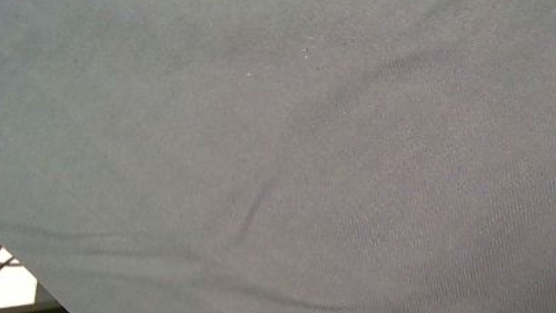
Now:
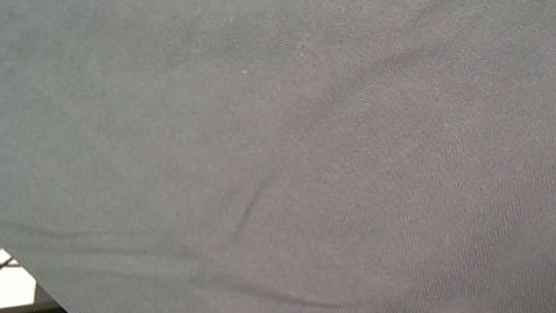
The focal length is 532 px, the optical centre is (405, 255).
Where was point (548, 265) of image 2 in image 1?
[551, 269]
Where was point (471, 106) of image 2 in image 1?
[475, 109]
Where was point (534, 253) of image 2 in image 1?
[537, 256]
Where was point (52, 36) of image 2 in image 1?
[57, 37]
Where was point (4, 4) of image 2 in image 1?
[9, 6]
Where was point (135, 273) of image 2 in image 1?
[138, 275]
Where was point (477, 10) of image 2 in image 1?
[481, 13]
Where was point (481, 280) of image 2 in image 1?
[484, 283]
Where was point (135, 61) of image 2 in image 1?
[139, 62]
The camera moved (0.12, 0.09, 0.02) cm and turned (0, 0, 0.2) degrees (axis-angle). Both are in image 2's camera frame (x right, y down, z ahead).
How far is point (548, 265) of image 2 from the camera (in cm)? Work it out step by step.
Same point in image 1: (551, 269)
Lens distortion: small
Without the rotation = (551, 269) rotated by (0, 0, -0.2) degrees = (551, 268)
Disparity in x = 551 - 548 = 3 px, too small to triangulate
Depth by eye ~ 18.9 cm
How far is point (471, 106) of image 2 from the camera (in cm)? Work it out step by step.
Same point in image 1: (475, 109)
Lens distortion: small
Without the rotation = (475, 109) rotated by (0, 0, -0.2) degrees = (474, 109)
Disparity in x = 474 - 471 = 3 px, too small to triangulate
Depth by eye ~ 18.3 cm
